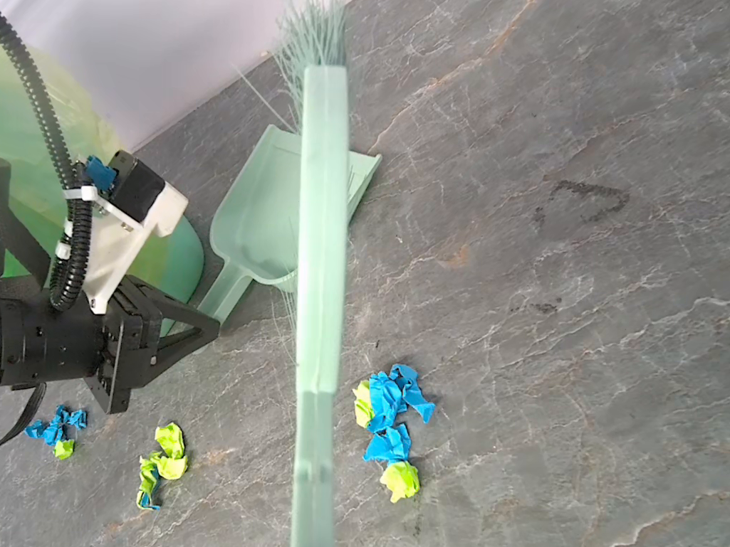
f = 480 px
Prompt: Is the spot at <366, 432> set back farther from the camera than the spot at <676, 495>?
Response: yes

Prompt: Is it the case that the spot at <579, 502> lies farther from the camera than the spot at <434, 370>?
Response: no

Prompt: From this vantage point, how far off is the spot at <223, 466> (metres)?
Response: Roughly 0.364 metres from the viewpoint.

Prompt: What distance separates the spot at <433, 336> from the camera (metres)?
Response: Looks like 0.320 metres.

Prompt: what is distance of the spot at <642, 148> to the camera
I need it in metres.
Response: That's 0.303 metres.

